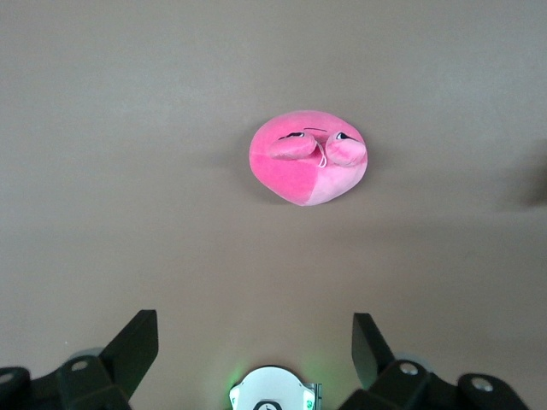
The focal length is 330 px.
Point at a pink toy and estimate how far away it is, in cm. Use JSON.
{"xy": [308, 155], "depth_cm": 44.3}
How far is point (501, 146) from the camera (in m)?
0.557
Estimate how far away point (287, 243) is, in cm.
62.9
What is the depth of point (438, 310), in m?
0.634
